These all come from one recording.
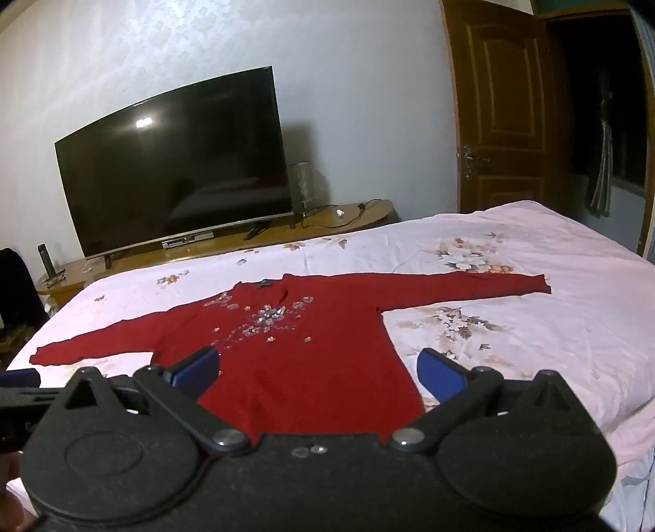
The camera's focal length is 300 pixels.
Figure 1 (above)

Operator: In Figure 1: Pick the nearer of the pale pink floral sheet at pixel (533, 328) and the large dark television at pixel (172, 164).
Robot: The pale pink floral sheet.
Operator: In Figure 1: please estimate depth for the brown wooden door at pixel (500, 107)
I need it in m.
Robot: Approx. 1.28 meters.
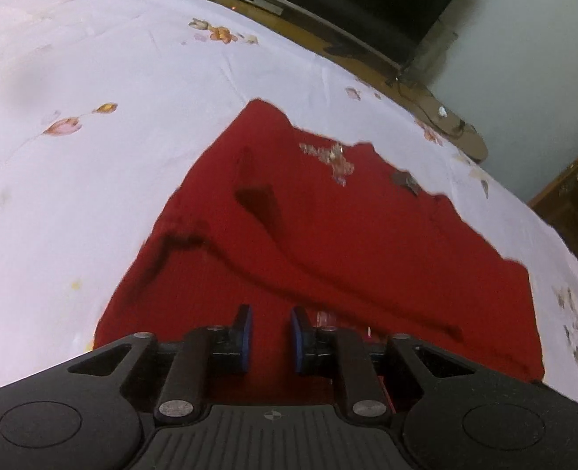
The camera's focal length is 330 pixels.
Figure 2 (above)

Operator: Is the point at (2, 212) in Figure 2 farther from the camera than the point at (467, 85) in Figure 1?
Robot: No.
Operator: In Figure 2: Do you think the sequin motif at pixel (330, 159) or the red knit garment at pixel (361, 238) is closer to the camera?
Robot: The red knit garment.
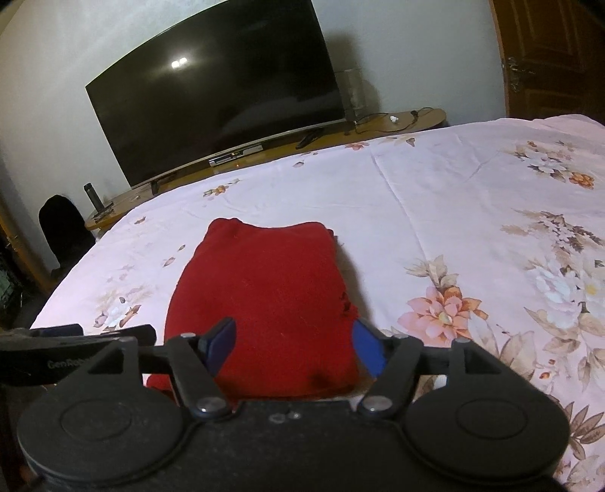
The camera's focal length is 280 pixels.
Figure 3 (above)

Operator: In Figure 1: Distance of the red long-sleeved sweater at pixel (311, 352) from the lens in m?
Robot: Approx. 0.49 meters.
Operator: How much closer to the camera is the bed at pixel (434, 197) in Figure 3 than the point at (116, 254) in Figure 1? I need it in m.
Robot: 0.99 meters.
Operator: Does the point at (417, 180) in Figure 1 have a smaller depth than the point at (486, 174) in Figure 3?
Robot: No.
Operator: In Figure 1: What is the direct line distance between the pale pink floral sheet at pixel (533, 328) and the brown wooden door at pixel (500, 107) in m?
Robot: Approx. 1.47 meters.
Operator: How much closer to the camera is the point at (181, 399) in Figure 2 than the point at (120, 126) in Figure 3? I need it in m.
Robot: 1.09 meters.
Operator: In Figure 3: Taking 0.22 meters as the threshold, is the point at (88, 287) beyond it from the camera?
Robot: Yes.
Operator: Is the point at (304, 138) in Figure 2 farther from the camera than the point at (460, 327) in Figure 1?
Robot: No.
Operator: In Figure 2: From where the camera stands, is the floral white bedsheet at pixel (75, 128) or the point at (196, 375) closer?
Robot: The point at (196, 375).
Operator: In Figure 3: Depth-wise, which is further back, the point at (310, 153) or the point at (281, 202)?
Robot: The point at (310, 153).
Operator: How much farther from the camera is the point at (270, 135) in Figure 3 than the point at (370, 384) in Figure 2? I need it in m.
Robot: 1.10 meters.
